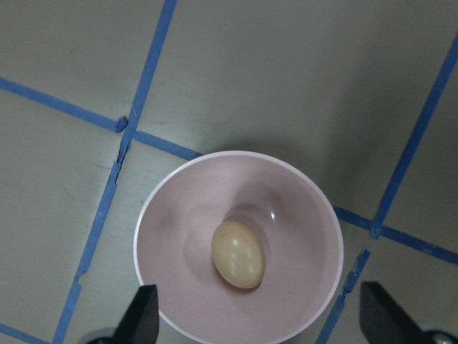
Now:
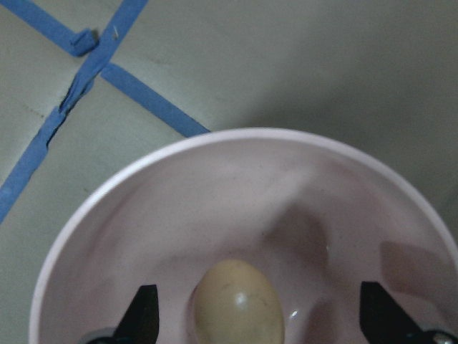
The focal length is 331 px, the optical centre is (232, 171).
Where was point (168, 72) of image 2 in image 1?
[168, 127]
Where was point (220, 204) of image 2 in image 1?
[215, 192]
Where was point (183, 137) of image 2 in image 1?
[186, 161]
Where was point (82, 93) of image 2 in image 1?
[126, 150]
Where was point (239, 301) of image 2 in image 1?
[233, 241]
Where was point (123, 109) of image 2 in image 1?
[150, 153]
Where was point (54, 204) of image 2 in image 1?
[126, 214]
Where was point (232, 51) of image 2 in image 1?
[200, 106]
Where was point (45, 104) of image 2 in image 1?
[109, 162]
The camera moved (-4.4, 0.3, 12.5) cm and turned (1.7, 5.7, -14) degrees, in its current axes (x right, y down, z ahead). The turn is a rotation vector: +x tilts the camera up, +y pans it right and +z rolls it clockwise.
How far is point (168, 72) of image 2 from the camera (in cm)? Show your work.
In image 1: (168, 127)
Lens distortion: small
Without the rotation = (168, 127) rotated by (-1.7, -5.7, 14) degrees = (145, 118)
Shift in y = 118 - 72 = 46 px
Pixels from centre = 118 - 171 = -53 px
Depth = (focal length * move down - pixels from centre * move ahead) / shift = (331 * 0.3 - (-53) * 12.5) / 46 = (99.3 - (-662.5)) / 46 = 761.8 / 46 = 16.6 cm
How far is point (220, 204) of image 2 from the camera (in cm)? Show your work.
In image 1: (215, 192)
Lens distortion: small
Without the rotation = (215, 192) rotated by (-1.7, -5.7, 14) degrees = (176, 193)
Shift in x = 176 - 220 = -44 px
Pixels from centre = 176 - 232 = -56 px
Depth = (focal length * move right - pixels from centre * move ahead) / shift = (331 * (-4.4) - (-56) * 12.5) / (-44) = (-1456.4 - (-700)) / (-44) = -756.4 / (-44) = 17.2 cm
